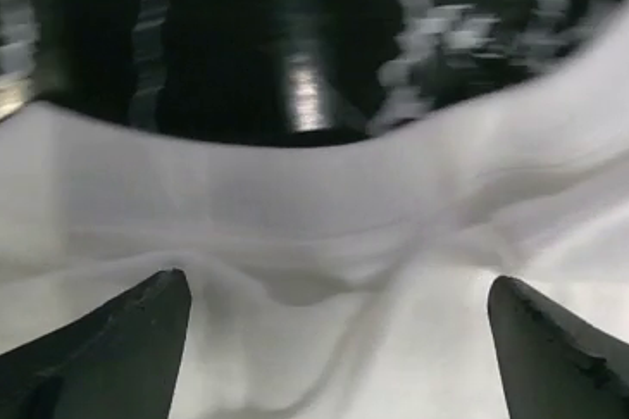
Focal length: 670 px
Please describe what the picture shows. A close view of a creased white cloth, with a dark gripper finger at each lower corner and a dark, shiny, blurred background along the top.
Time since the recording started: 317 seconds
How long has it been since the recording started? 317 seconds
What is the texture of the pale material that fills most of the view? Soft, with wrinkles and folds
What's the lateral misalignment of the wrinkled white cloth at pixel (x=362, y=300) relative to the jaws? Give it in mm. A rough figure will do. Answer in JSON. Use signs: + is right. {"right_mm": 6}
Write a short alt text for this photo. White cloth lies between two dark gripper fingers, with a dark, blurry area behind it.
